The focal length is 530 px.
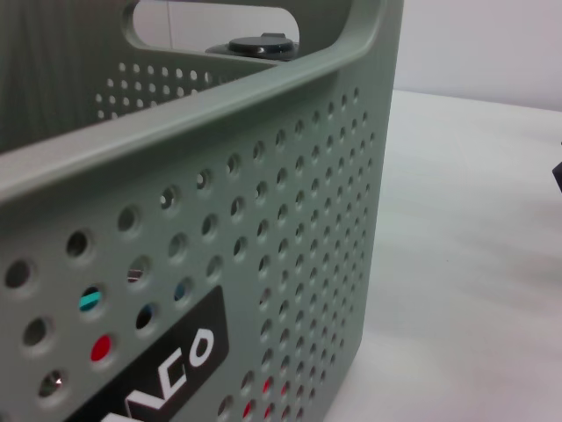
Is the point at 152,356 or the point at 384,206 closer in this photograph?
the point at 152,356

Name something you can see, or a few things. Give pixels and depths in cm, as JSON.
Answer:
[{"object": "storage bin", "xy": [290, 220], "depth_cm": 14.6}]

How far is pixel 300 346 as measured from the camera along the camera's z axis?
17.4 centimetres

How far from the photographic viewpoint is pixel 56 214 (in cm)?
7.9

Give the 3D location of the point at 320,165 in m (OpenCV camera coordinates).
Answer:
(0.014, -0.014, 0.158)

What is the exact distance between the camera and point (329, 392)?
8.54 inches

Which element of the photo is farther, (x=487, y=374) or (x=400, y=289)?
(x=400, y=289)

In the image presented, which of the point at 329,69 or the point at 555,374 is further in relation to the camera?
the point at 555,374

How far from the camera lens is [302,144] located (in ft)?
0.473

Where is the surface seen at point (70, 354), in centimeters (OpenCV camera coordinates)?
(-3.3, 2.3, 8.7)

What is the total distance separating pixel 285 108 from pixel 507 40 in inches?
24.61

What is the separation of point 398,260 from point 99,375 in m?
0.280

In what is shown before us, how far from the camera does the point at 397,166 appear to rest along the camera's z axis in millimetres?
492

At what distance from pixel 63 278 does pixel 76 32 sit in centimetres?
27.4

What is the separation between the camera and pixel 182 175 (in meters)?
0.102

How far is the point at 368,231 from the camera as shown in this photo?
8.75 inches

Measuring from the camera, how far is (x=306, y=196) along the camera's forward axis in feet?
0.500

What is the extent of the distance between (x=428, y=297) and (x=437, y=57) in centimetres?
48.0
